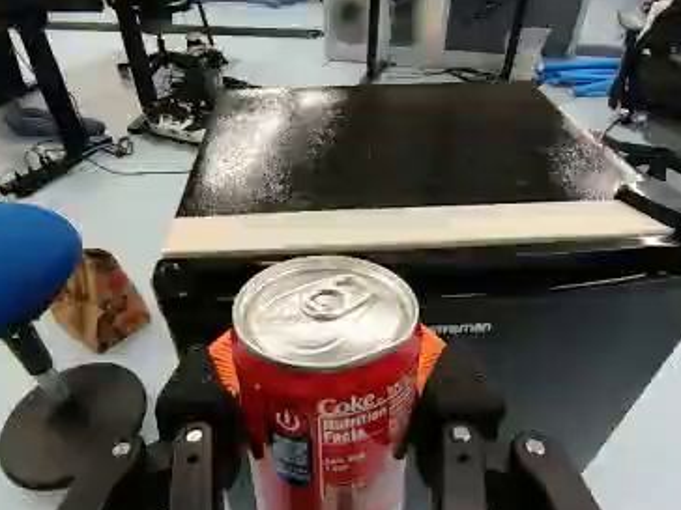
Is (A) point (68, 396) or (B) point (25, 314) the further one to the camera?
(A) point (68, 396)

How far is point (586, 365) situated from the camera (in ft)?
1.424

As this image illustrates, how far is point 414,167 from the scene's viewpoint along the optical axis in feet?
1.557

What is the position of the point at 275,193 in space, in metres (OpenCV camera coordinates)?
(-0.063, -0.059, 0.428)

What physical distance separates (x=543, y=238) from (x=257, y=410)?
0.328 m

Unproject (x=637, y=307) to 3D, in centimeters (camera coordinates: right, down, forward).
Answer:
(25.1, 4.5, 38.8)

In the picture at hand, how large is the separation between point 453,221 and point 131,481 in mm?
331

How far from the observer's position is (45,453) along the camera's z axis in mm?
934

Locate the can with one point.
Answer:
(339, 486)

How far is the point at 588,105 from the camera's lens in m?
2.728

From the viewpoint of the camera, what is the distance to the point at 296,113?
578 mm

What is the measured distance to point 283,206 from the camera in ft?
1.346

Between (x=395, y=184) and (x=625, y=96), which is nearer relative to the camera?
(x=395, y=184)

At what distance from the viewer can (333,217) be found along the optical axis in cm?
39.6

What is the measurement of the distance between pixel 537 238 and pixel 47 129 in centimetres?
278.9

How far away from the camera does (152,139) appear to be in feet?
7.758

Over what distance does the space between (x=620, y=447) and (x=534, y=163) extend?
0.945 m

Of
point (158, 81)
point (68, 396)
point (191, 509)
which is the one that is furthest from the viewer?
point (158, 81)
